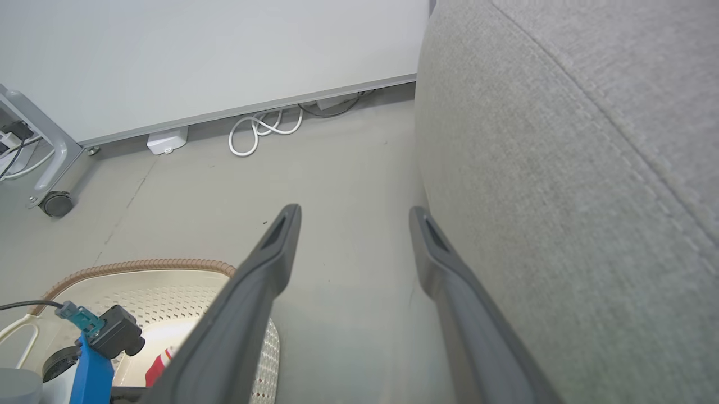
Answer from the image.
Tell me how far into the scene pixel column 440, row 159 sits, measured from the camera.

Estimated at 259 mm.

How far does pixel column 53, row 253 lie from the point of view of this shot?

Its depth is about 570 mm.

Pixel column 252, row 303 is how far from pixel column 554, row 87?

Estimated: 156 mm.

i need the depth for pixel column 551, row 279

Roughly 110 mm from the viewpoint.

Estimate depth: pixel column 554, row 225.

Depth: 113 mm.

